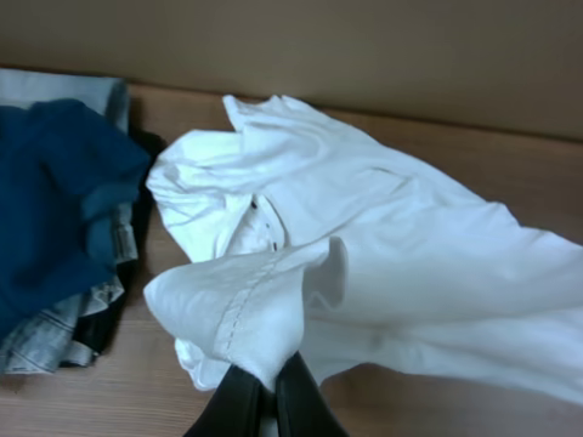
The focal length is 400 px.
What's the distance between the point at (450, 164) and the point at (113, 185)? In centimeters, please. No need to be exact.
38 cm
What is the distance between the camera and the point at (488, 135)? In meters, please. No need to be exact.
0.51 m
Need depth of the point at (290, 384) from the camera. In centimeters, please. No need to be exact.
7 cm
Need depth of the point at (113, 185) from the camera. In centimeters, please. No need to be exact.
36 cm
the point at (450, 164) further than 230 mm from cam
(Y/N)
Y
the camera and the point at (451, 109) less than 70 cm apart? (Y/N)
Y
